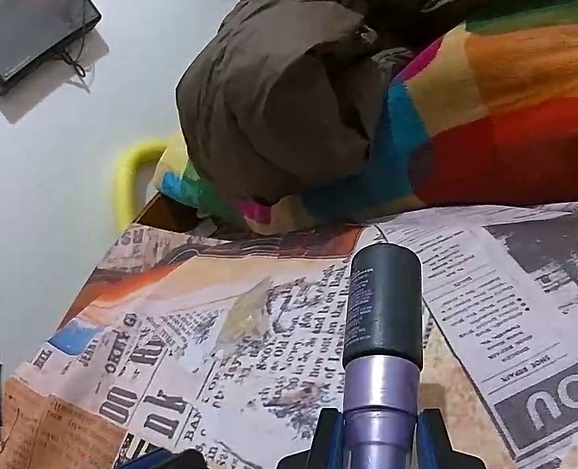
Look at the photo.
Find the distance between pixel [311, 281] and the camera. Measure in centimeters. 28.2
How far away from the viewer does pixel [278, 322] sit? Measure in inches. 10.6
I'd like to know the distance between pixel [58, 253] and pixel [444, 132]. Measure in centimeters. 116.3
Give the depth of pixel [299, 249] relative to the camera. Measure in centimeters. 32.0
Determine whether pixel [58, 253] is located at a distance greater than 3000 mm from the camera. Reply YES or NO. NO.
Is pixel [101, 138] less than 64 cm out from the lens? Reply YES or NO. NO.
